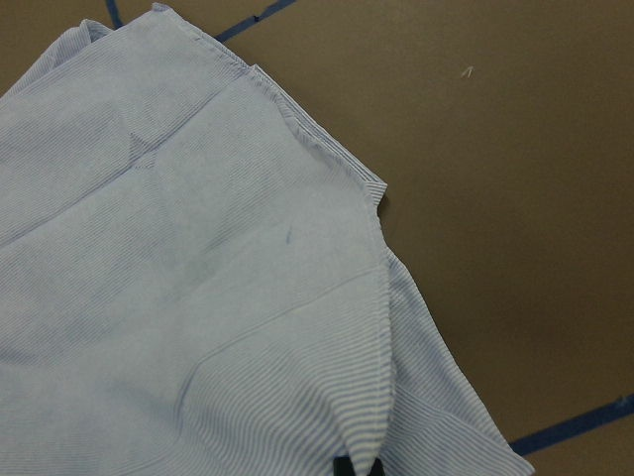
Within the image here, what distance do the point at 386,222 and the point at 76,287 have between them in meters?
0.238

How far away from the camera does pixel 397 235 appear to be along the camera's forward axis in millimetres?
338

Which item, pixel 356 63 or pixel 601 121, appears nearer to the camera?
pixel 601 121

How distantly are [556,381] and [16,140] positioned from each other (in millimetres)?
477

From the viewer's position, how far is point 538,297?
1.004 ft

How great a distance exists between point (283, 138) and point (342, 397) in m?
0.228

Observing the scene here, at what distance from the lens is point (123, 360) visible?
328mm

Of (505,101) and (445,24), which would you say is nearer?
(505,101)

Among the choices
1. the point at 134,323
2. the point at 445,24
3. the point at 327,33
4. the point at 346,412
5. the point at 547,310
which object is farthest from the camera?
the point at 327,33

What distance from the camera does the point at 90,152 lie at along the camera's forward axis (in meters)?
0.393

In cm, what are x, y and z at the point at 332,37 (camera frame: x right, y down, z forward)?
(1.2, -16.9, 38.8)

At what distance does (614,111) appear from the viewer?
0.320m

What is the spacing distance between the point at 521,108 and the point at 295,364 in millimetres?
252

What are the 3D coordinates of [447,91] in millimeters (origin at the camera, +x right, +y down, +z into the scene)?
(99, -111, 352)

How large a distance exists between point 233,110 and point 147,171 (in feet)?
0.283

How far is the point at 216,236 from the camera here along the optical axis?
13.09 inches

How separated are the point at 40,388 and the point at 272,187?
22.9cm

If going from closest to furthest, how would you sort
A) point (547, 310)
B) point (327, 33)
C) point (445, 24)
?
point (547, 310), point (445, 24), point (327, 33)

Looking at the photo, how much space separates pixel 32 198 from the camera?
0.394 metres

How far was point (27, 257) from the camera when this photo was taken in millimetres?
362

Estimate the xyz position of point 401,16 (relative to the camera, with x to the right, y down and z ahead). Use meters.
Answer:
(0.069, -0.181, 0.377)

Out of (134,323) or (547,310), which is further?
(134,323)

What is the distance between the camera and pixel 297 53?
0.393m
